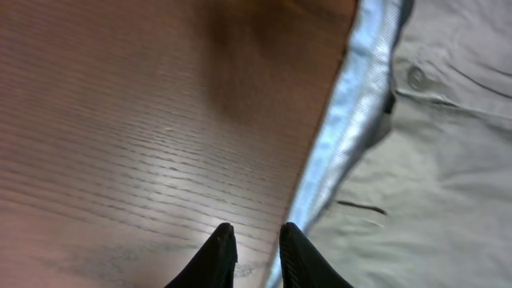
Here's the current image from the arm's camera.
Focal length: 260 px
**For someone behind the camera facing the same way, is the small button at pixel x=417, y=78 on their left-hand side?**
no

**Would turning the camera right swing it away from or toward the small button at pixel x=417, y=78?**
toward

